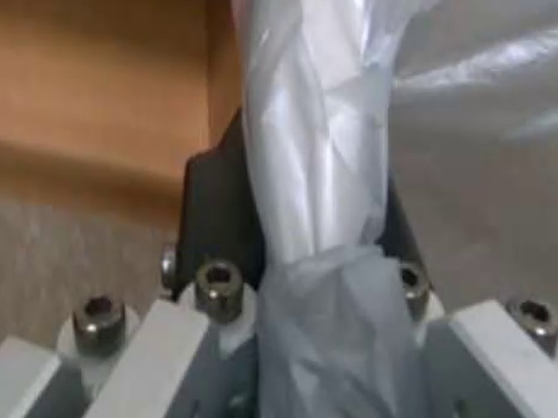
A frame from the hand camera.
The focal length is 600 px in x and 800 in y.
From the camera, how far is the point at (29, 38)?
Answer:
40.2 centimetres.
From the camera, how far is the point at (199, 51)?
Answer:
45.8 centimetres.
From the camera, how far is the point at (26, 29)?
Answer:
40.3 centimetres.
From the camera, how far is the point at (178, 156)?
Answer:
41.1 centimetres.
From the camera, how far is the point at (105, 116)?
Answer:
40.2 centimetres.
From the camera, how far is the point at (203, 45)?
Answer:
46.2 centimetres.
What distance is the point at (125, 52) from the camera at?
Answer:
43.0 centimetres.
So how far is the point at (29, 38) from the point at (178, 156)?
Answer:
12.5 centimetres.
